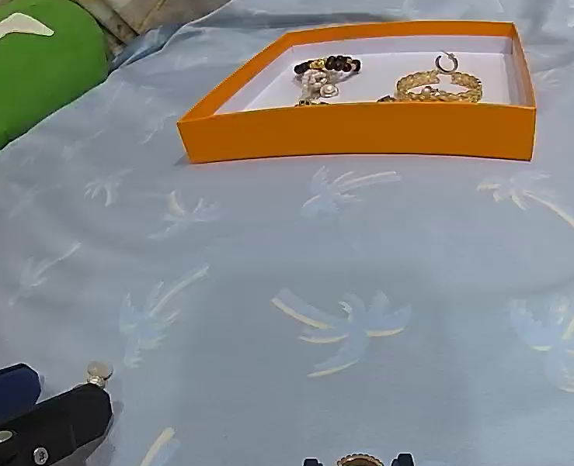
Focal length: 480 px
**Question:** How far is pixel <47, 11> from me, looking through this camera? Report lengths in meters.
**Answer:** 0.610 meters.

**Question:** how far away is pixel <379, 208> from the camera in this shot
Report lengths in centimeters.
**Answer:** 21.7 centimeters.

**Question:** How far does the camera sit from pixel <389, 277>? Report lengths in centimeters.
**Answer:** 17.8 centimeters.

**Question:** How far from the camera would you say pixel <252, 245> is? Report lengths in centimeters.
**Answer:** 21.6 centimeters.

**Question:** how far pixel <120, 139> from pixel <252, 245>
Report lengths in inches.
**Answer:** 9.3 inches.

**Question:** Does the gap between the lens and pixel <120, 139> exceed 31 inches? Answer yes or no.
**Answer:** No.

